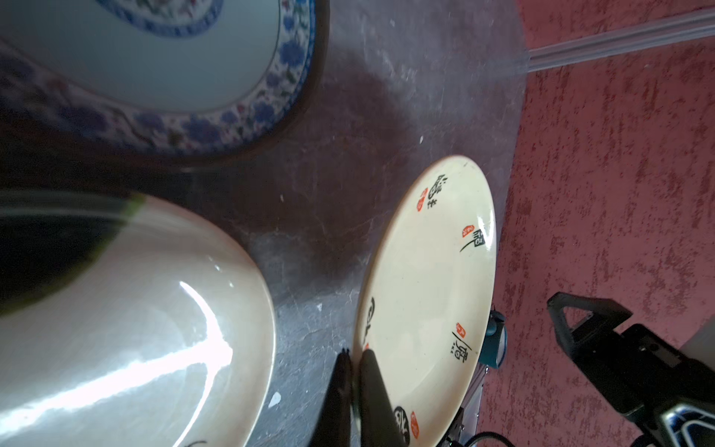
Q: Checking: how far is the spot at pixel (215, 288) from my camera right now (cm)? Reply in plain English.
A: About 11.6 centimeters.
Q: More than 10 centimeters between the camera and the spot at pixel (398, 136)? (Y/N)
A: Y
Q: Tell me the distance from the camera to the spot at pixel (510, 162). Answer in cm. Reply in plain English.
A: I'd estimate 57.4 centimeters.
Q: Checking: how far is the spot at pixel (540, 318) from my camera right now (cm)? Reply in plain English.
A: Depth: 61.5 centimeters.
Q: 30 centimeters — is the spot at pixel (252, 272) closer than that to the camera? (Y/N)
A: Y
